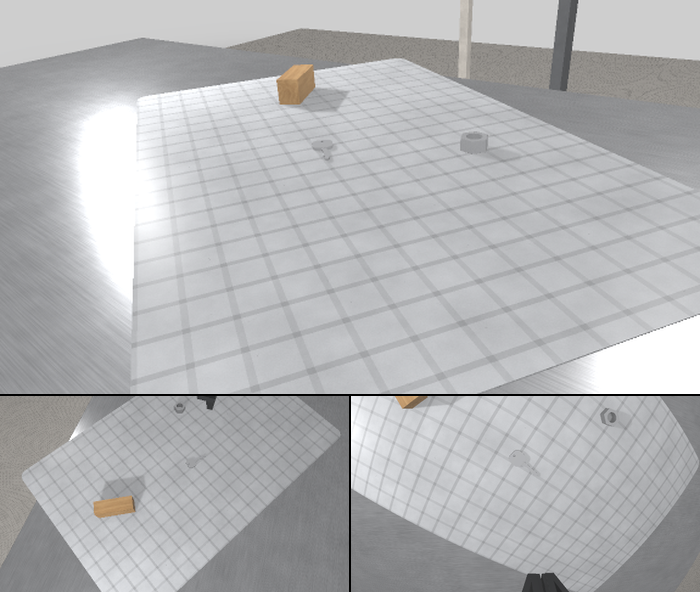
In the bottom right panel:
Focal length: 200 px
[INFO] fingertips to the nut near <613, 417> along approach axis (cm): 21
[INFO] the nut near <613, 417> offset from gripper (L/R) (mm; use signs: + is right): 152
